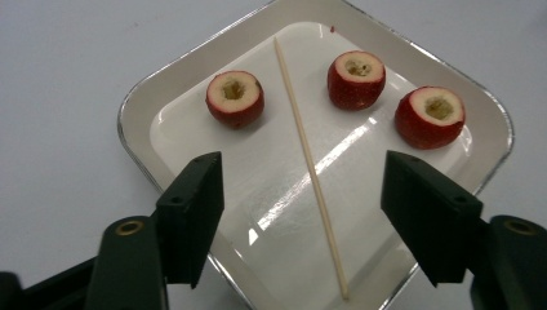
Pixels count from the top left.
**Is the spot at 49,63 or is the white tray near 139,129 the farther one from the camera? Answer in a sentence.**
Of the spot at 49,63 and the white tray near 139,129, the more distant from the viewpoint is the spot at 49,63.

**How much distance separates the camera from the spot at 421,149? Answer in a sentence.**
The estimated depth of the spot at 421,149 from the camera is 140 mm.

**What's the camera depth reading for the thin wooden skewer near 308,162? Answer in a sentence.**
The thin wooden skewer near 308,162 has a depth from the camera of 141 mm.

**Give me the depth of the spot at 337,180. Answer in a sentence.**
From the lens, the spot at 337,180 is about 137 mm away.

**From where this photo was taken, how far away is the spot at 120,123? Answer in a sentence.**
In this image, the depth of the spot at 120,123 is roughly 133 mm.

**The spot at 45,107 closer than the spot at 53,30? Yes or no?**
Yes

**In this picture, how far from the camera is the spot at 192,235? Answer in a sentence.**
The image puts the spot at 192,235 at a depth of 66 mm.

